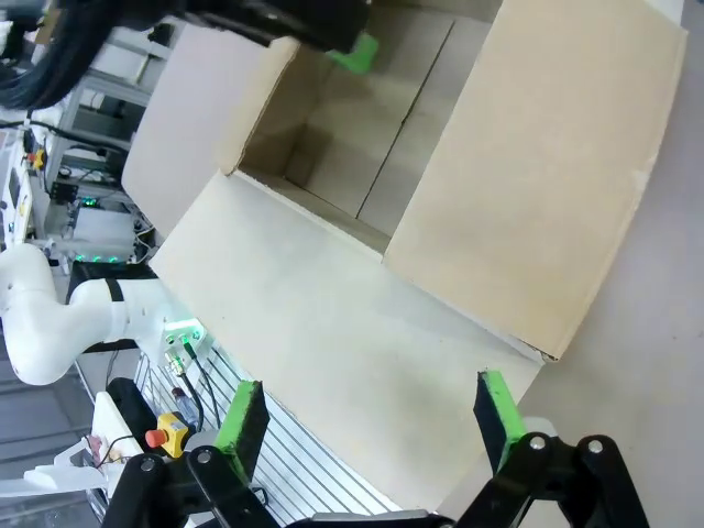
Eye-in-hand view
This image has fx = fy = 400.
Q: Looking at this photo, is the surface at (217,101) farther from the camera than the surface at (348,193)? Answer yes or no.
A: yes
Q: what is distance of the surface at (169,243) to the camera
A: about 369 mm
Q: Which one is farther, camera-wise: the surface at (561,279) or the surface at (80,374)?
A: the surface at (80,374)
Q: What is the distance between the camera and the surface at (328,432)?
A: about 257 mm
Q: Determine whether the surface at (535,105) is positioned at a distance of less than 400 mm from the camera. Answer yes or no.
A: yes
